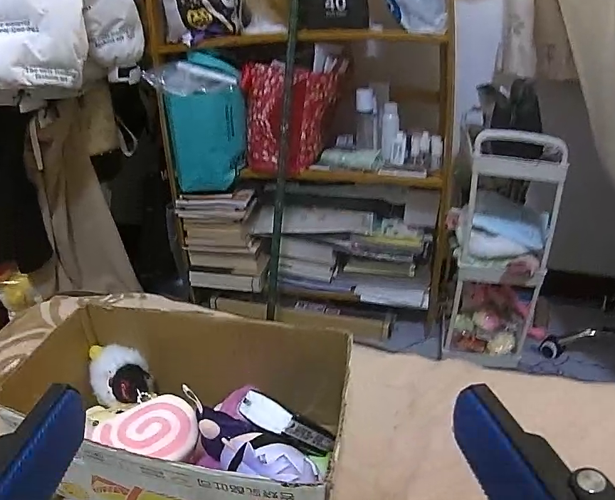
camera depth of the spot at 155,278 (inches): 48.7
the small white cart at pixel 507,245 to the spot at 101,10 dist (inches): 38.7
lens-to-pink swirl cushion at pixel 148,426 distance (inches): 10.6
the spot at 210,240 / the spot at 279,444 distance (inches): 36.0
